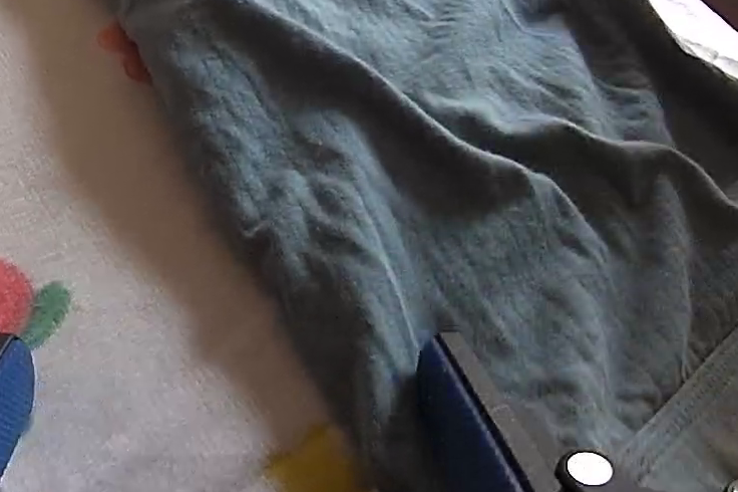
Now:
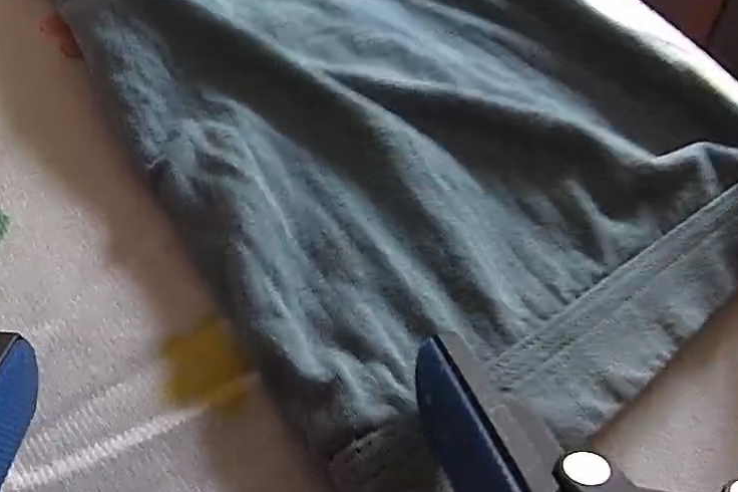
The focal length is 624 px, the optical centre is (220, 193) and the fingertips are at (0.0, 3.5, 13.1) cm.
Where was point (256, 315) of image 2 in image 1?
[376, 420]
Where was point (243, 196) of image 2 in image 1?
[368, 282]
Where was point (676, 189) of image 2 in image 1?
out of view
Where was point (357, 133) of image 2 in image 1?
[474, 189]
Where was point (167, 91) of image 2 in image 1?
[265, 135]
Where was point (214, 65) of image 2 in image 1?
[315, 101]
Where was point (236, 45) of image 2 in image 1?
[339, 76]
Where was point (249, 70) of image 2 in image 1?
[355, 108]
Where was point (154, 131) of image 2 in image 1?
[252, 187]
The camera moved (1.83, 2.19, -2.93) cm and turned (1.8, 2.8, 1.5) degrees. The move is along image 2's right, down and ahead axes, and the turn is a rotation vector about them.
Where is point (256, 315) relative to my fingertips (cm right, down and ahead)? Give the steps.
Same point in image 1: (376, 420)
Lens distortion: too large to triangulate
Depth ≈ 14.4 cm
Right of the camera = (x - centre x) * depth / focal length = (256 - 220) * 14.4 / 624 = 0.8 cm
Down from the camera = (y - centre y) * depth / focal length = (315 - 193) * 14.4 / 624 = 2.8 cm
From the fingertips = (right, down, depth) - fingertips = (0.8, 2.8, 14.4) - (0.0, 3.5, 13.1) = (0.8, -0.7, 1.3) cm
Between the fingers? maybe
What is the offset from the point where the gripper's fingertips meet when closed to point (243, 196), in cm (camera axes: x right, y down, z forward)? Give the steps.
Same point in image 1: (368, 282)
Lens distortion: small
Without the rotation = (368, 282) rotated by (-1.8, -2.8, -1.5) degrees = (339, 298)
Disparity in y = 298 - 196 = 102 px
Pixels from centre = 298 - 193 = 105 px
Depth = (focal length * move down - pixels from centre * move ahead) / disparity = (624 * 2.19 - 105 * (-2.93)) / 102 = (1366.56 - (-307.65)) / 102 = 1674.21 / 102 = 16.4 cm
Right of the camera = (x - centre x) * depth / focal length = (243 - 220) * 16.4 / 624 = 0.6 cm
Down from the camera = (y - centre y) * depth / focal length = (196 - 193) * 16.4 / 624 = 0.1 cm
From the fingertips = (right, down, depth) - fingertips = (0.6, 0.1, 16.4) - (0.0, 3.5, 13.1) = (0.6, -3.4, 3.3) cm
Between the fingers? no
